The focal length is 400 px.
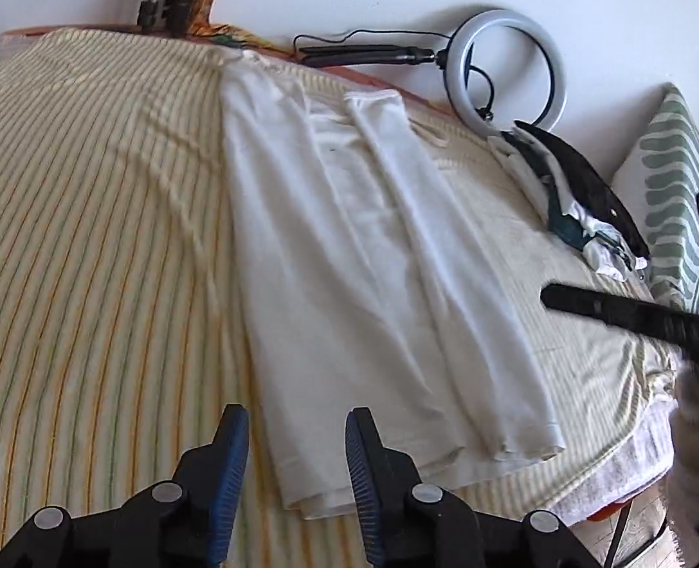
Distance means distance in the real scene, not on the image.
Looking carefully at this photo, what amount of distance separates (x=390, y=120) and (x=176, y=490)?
1.369 ft

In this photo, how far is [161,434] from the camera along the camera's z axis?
13.6 centimetres

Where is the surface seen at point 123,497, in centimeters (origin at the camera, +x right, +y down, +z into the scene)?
(-8.2, 7.9, 11.3)

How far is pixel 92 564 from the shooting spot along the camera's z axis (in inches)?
1.98

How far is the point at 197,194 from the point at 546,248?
0.375 metres

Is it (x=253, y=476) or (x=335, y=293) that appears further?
(x=335, y=293)

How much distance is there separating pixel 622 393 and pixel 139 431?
407 millimetres

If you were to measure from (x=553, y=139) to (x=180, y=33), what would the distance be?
21.38 inches

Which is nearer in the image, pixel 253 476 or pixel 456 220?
pixel 253 476

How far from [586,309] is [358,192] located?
7.29 inches

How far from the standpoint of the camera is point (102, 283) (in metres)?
0.165

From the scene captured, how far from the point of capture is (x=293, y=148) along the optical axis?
11.93 inches

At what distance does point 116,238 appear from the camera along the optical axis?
0.610 ft

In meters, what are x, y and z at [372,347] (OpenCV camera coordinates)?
(0.013, 0.033, 0.208)

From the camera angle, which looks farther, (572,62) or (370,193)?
(572,62)

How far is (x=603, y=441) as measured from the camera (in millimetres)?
257

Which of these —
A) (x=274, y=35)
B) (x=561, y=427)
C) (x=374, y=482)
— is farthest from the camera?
(x=274, y=35)

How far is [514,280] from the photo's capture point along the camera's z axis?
33.3cm

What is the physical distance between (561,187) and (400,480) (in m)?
0.476

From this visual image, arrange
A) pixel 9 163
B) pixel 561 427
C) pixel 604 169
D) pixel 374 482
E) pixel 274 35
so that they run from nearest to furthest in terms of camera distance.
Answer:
1. pixel 374 482
2. pixel 9 163
3. pixel 561 427
4. pixel 274 35
5. pixel 604 169

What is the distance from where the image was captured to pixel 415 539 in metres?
0.060

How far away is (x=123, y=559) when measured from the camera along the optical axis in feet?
0.155

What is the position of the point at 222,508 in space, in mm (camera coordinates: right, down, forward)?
(-26, 47, 70)
